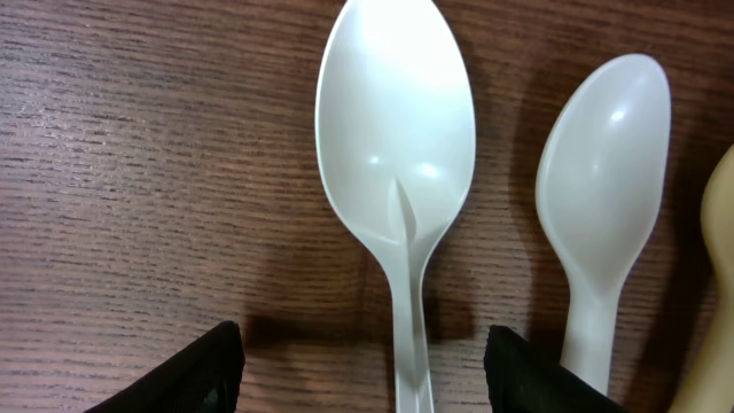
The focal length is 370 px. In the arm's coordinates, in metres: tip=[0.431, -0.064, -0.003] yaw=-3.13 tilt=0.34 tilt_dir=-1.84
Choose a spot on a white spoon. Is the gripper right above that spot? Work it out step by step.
White spoon: at (604, 154)
Where the gripper would land: (359, 327)
Gap right in the image ≈ 0.060 m
Gap up in the image ≈ 0.047 m
Image right, in the arm's axes = (cos(yaw), sin(yaw)) = (cos(-3.13), sin(-3.13)) = (-1.000, -0.012)
Image up, in the arm's axes = (-sin(yaw), cos(yaw)) = (0.012, -1.000)
Move = gap right * image right + gap up * image up = 0.060 * (-1.000, -0.012) + 0.047 * (0.012, -1.000) = (-0.059, -0.048) m
Goal = tip + move = (0.431, -0.064) + (-0.059, -0.048) = (0.372, -0.112) m
Distance to move = sqrt((-0.059)^2 + (-0.048)^2) = 0.076 m
Lined up (within 0.02 m)? 0.076 >= 0.02, so no
